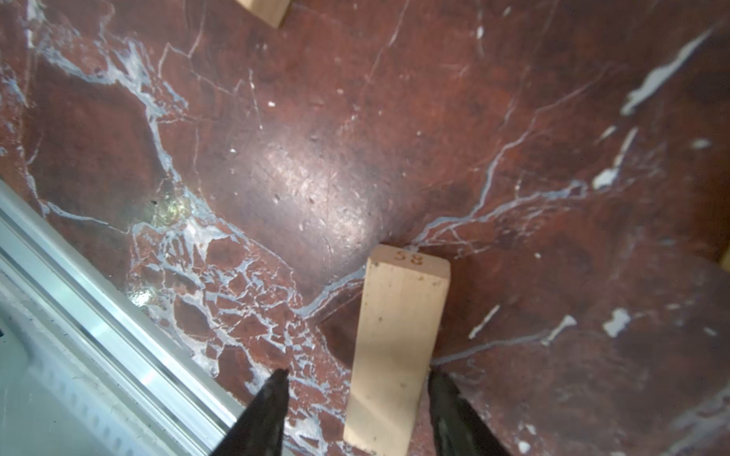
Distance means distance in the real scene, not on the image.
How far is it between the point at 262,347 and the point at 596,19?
0.15 m

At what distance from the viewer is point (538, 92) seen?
0.07 m

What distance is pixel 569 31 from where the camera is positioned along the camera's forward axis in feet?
0.22

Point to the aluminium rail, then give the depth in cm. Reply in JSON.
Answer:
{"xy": [87, 278], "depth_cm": 14.6}

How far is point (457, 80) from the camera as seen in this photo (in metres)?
0.08

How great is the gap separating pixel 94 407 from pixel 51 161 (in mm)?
154

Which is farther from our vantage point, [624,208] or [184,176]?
[184,176]

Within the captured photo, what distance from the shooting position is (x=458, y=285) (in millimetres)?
91

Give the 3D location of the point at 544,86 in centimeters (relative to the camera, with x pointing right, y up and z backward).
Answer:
(4.6, 3.4, -7.1)

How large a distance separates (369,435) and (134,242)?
13.7cm

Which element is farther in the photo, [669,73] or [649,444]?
[649,444]

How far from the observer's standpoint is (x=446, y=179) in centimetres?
8.3

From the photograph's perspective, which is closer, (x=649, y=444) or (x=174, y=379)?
(x=649, y=444)

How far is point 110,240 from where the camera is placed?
0.13 m

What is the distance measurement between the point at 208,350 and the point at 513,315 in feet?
0.46

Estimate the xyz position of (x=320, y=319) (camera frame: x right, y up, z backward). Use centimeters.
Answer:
(-1.9, -3.6, -11.1)

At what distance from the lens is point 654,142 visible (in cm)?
6.9

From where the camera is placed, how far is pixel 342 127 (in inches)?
3.44
